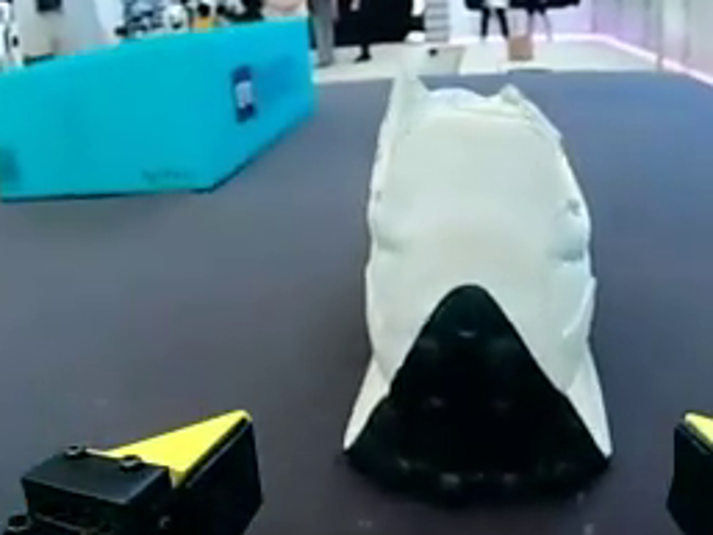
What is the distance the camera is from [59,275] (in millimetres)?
385

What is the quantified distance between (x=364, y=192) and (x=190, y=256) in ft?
0.520

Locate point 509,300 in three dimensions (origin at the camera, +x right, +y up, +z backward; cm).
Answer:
(4.0, -0.9, -15.0)

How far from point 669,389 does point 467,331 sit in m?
0.118

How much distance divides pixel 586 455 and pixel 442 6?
698.1cm

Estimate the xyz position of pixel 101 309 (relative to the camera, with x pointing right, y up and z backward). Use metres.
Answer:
(-0.156, -0.028, -0.333)

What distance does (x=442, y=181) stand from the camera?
15.4 cm

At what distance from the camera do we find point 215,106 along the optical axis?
523 mm

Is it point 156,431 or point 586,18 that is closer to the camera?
point 156,431

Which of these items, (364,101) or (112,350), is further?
(364,101)

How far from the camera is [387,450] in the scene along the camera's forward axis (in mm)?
183

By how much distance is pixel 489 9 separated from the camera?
246.31 inches

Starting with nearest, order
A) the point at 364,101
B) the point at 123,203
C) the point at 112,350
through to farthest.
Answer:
1. the point at 112,350
2. the point at 123,203
3. the point at 364,101

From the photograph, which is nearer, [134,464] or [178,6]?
[134,464]

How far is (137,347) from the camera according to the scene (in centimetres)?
29.0

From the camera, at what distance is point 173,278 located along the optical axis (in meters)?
0.364

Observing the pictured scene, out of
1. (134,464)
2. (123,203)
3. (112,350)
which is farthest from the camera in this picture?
(123,203)

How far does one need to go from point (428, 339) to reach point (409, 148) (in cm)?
5.3

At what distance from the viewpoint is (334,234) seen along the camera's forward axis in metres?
0.404

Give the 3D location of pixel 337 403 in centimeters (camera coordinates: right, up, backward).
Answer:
(-0.9, -5.6, -23.7)

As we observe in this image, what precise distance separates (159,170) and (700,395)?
47.8 cm

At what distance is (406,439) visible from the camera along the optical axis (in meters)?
0.175

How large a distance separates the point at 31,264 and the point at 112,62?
20.0cm
